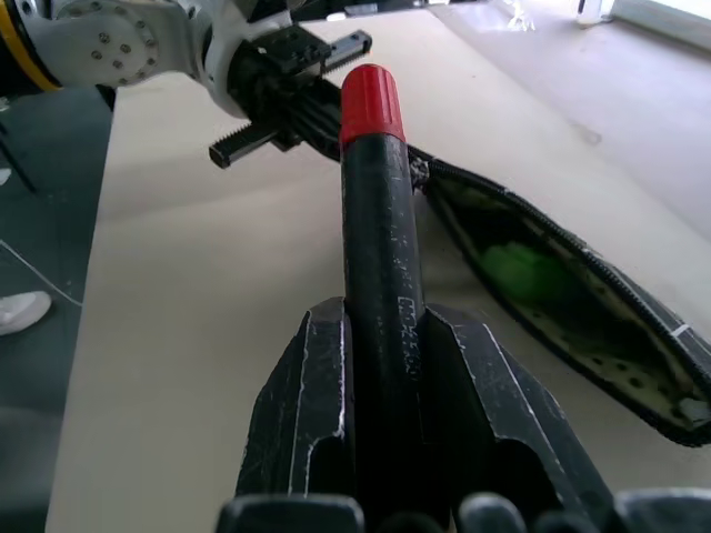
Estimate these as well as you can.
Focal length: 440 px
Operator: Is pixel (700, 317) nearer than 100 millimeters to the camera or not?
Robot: No.
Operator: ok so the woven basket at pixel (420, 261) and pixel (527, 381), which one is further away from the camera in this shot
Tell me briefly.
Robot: There isn't a woven basket in this view.
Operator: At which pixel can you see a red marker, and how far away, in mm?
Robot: (377, 222), 100 millimeters
